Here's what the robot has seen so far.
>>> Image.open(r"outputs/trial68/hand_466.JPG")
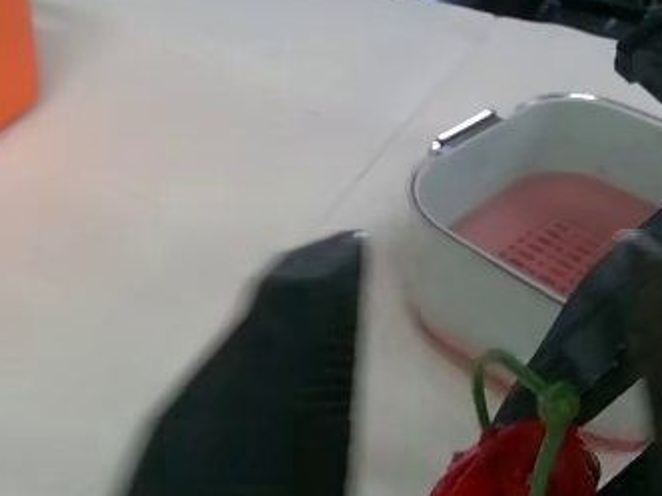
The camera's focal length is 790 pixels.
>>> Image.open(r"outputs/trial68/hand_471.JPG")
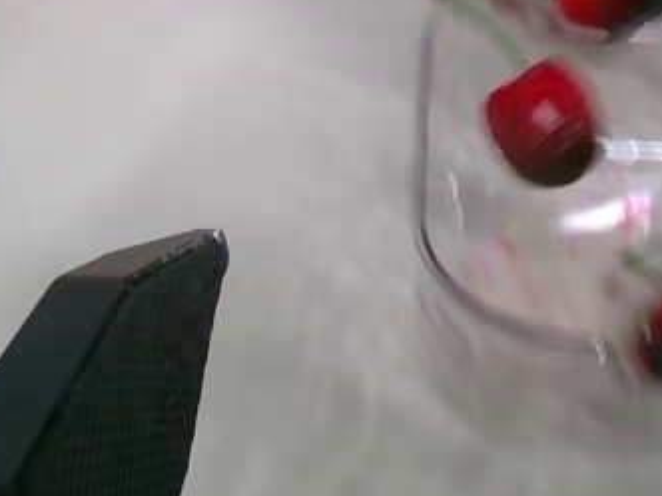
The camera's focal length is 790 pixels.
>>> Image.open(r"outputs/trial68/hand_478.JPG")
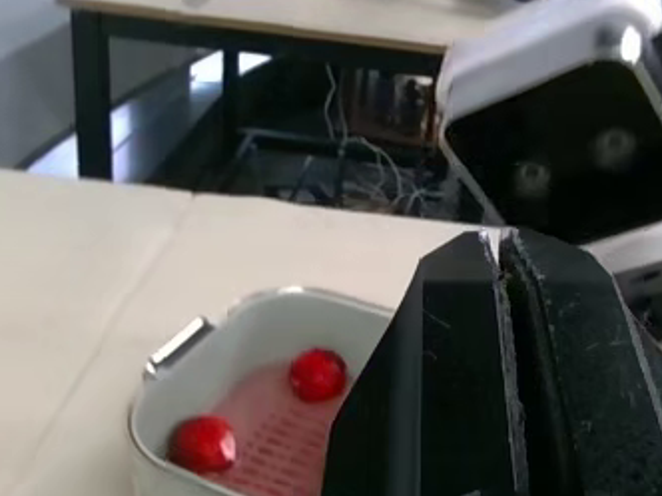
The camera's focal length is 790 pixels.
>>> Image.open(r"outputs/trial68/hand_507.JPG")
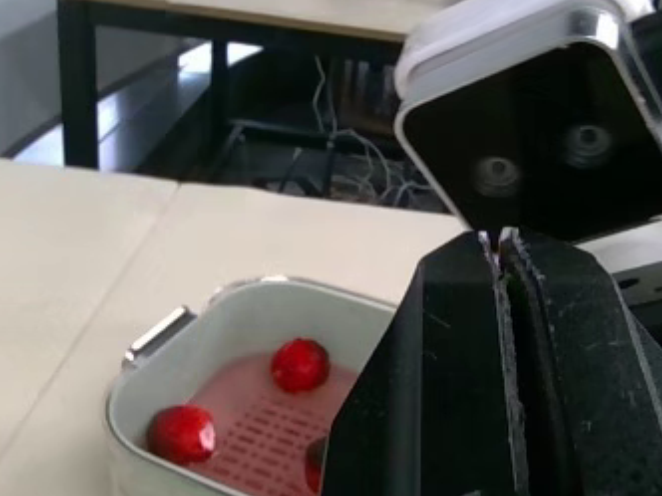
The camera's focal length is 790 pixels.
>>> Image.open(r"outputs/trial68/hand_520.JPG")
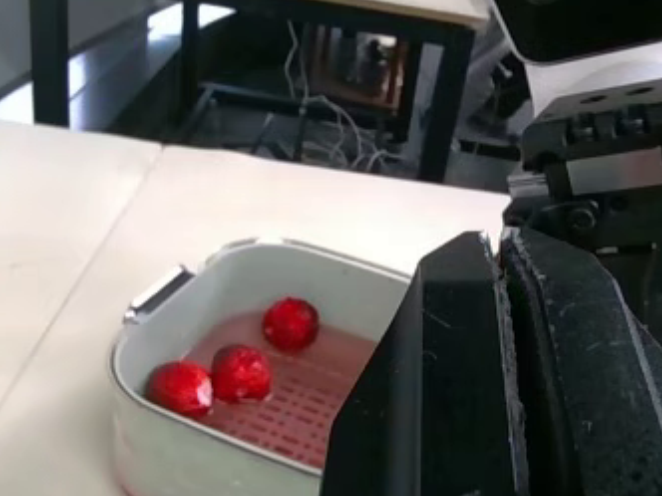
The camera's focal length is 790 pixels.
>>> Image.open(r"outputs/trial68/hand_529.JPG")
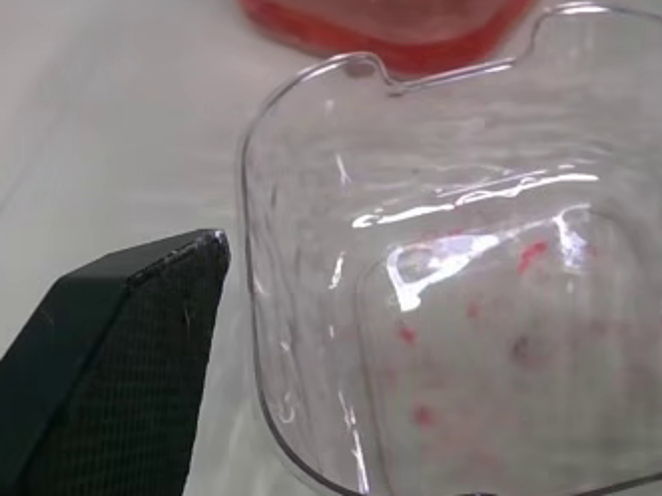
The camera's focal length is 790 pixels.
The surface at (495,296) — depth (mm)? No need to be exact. 280 mm
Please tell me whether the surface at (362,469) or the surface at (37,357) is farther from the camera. The surface at (362,469)
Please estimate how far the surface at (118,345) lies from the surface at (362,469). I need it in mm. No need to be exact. 191 mm
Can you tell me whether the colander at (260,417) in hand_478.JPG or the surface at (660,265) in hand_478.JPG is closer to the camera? The surface at (660,265) in hand_478.JPG
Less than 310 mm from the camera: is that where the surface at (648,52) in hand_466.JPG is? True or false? True
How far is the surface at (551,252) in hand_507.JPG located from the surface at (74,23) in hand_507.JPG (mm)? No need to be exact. 1295 mm
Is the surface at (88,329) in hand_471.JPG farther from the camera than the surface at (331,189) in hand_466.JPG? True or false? False
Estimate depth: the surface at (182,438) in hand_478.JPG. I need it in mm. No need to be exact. 370 mm
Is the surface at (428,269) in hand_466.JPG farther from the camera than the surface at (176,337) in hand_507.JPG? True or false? False
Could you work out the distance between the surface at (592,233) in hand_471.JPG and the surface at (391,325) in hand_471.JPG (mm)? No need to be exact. 87 mm
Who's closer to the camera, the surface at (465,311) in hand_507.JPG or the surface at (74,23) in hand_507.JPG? The surface at (465,311) in hand_507.JPG
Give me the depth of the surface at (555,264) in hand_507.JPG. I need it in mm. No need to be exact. 79 mm
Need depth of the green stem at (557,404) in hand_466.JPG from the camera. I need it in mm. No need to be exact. 109 mm
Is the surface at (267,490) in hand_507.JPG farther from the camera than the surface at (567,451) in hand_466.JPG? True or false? True
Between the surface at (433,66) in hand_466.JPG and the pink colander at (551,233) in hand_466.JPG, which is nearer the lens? The pink colander at (551,233) in hand_466.JPG
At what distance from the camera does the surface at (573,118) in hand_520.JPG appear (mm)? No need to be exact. 146 mm
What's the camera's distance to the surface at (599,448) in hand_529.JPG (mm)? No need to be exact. 240 mm
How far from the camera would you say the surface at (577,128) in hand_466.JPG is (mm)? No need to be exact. 398 mm
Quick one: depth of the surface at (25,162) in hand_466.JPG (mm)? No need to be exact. 484 mm
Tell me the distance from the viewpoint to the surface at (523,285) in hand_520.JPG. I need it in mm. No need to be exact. 76 mm
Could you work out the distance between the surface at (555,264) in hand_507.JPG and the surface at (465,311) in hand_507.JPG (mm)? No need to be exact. 12 mm
